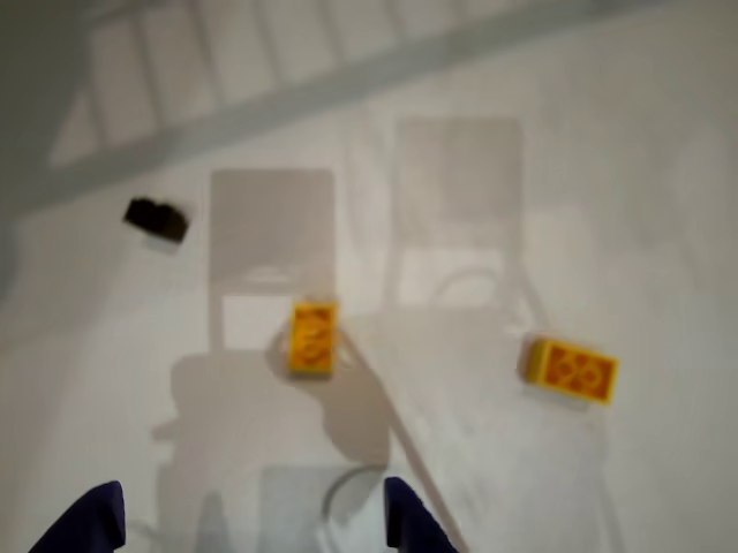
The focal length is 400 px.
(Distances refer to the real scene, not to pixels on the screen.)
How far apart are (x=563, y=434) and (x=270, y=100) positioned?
19.3 centimetres

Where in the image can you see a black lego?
[156,218]

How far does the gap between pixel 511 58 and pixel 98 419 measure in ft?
0.795

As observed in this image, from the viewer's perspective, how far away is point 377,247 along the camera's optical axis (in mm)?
175

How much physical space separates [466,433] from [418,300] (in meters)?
0.058

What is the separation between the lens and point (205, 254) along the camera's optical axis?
181 millimetres

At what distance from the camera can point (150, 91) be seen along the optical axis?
0.626 feet

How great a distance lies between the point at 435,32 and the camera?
0.182 meters

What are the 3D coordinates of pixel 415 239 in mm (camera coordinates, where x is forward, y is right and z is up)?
(173, 21, 19)

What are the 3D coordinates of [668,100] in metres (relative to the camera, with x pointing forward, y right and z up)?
(0.171, 0.129, 0.078)

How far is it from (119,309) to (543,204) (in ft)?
0.630

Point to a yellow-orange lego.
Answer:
(313, 336)

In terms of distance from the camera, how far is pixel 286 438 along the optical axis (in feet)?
0.558

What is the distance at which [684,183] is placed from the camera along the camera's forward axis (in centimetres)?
16.6

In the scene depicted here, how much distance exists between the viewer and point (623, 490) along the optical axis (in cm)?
15.8

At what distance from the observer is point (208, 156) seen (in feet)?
0.608
